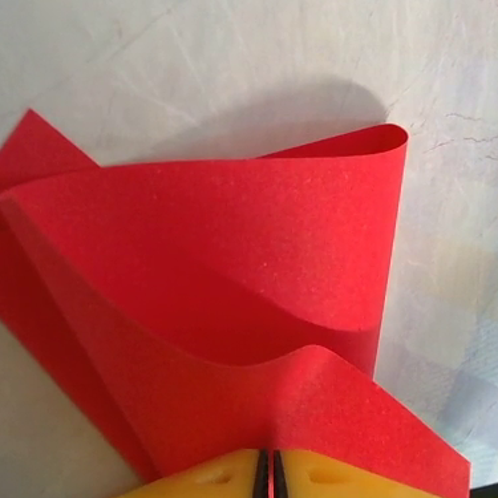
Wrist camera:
[request] The distance from the gripper fingertips to the red paper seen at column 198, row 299 is what, in mm? No need to be exact.
[reply] Approximately 38mm
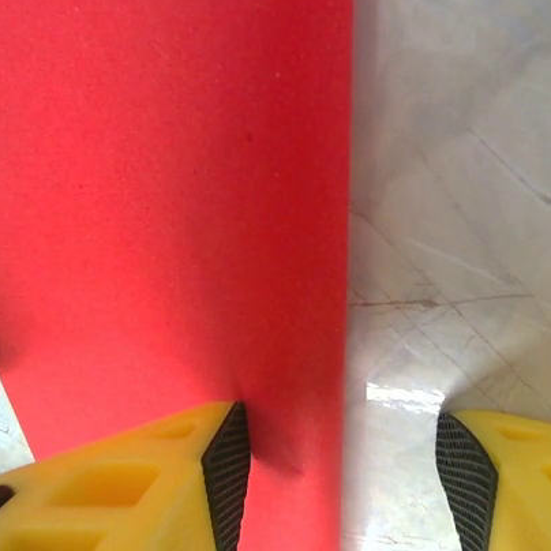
[request] The distance from the gripper fingertips to the red sheet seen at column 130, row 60 is what, in mm? No need to be exact.
[reply] Approximately 68mm
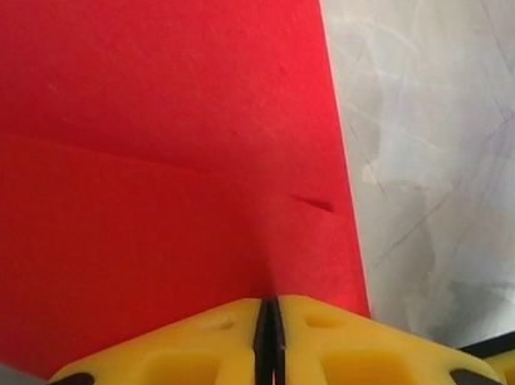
[request] The distance from the gripper fingertips to the red paper seen at column 157, row 36 is what, in mm? No need to be exact.
[reply] Approximately 57mm
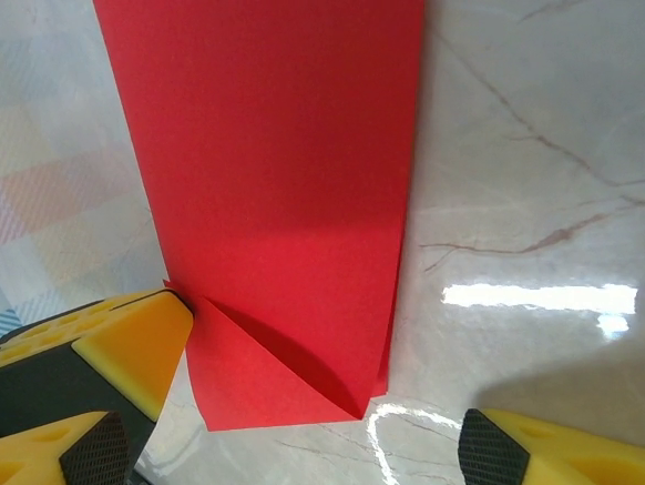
[request] The distance from the gripper fingertips to the red paper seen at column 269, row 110 is what, in mm? No need to be exact.
[reply] Approximately 68mm
